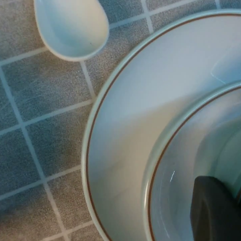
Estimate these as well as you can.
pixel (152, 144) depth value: 0.19 metres
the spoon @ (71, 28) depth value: 0.16 metres
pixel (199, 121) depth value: 0.18 metres
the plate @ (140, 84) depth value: 0.18 metres
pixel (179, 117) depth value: 0.18 metres
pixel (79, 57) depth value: 0.15 metres
